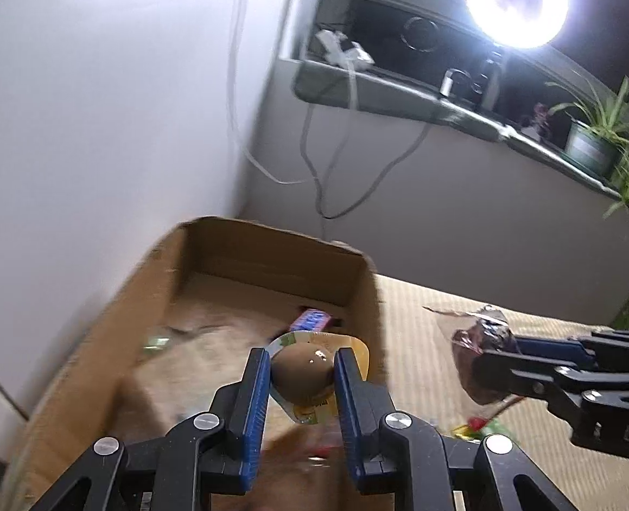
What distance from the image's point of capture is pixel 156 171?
0.981 feet

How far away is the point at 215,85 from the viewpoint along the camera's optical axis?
362mm

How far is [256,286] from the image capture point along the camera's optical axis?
31.4 cm

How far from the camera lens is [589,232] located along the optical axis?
2.067 feet

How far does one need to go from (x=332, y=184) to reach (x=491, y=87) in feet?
3.30

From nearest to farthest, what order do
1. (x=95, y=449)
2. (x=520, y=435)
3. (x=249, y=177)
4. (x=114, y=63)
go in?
(x=95, y=449), (x=114, y=63), (x=520, y=435), (x=249, y=177)

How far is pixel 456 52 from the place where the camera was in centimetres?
113.5

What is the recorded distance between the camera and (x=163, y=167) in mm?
312

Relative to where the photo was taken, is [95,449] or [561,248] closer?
[95,449]

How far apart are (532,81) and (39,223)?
1.61 meters

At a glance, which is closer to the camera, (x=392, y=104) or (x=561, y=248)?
(x=392, y=104)

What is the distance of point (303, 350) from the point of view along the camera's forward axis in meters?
0.12

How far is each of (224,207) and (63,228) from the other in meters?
0.39

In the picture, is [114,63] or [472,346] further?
[114,63]

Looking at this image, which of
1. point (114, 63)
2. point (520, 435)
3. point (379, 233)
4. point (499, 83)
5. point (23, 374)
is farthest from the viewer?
point (499, 83)

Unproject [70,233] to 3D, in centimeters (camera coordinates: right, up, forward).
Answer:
(-17.2, 1.8, 19.1)

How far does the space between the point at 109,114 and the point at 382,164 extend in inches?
20.96

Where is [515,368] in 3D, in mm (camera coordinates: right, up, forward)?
(92, -50, 126)

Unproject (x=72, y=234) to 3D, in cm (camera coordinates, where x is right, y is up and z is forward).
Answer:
(-17.2, 1.7, 19.4)

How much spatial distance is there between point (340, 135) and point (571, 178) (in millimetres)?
534

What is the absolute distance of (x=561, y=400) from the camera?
91mm

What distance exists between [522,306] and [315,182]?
63.3 centimetres

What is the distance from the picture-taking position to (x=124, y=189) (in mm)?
250
